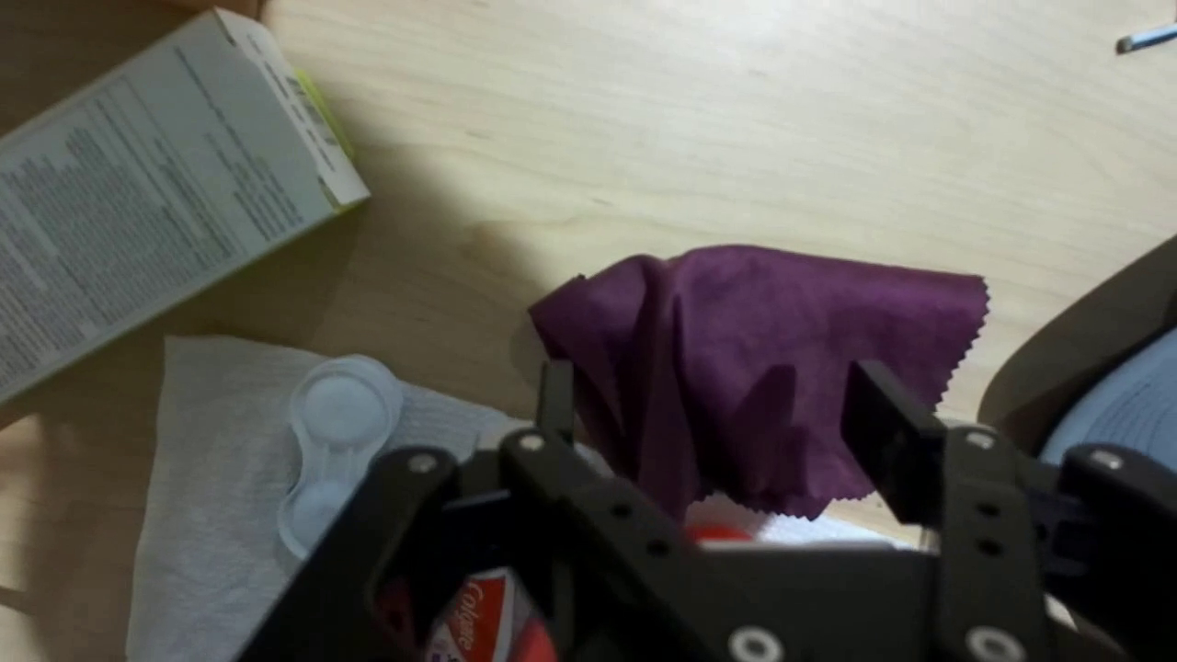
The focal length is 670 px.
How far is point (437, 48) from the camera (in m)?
0.185
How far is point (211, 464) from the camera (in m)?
0.210
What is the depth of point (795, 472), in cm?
20.4
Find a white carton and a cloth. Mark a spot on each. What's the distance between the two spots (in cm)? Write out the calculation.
White carton: at (181, 166), depth ~ 15.8 cm
Cloth: at (713, 336), depth ~ 19.0 cm
Offset in the image plane ~ 13.6 cm
Depth offset = 19.0 - 15.8 = 3.2 cm
Total distance = sqrt(offset in the image plane**2 + depth offset**2) = sqrt(13.6**2 + 3.2**2) = 14.0 cm
